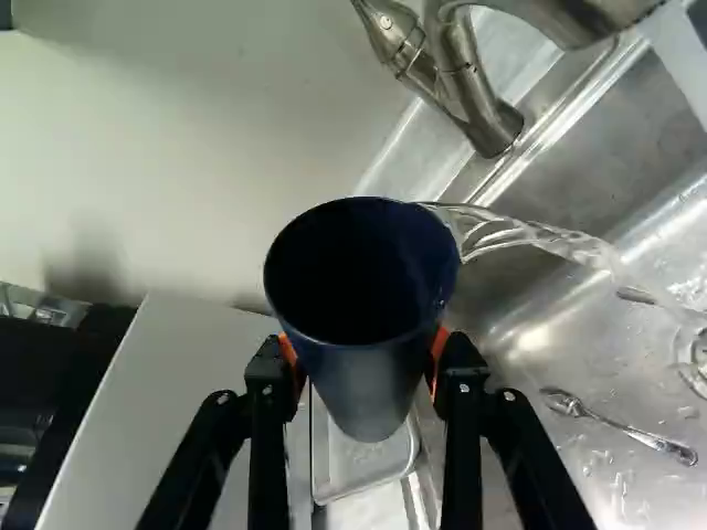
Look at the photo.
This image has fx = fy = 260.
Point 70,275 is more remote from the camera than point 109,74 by 17.9 cm.
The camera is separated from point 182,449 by 9.8 cm.
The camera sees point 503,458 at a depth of 11.4 cm.
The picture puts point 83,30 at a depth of 26.7 cm.
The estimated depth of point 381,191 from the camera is 42.9 cm.
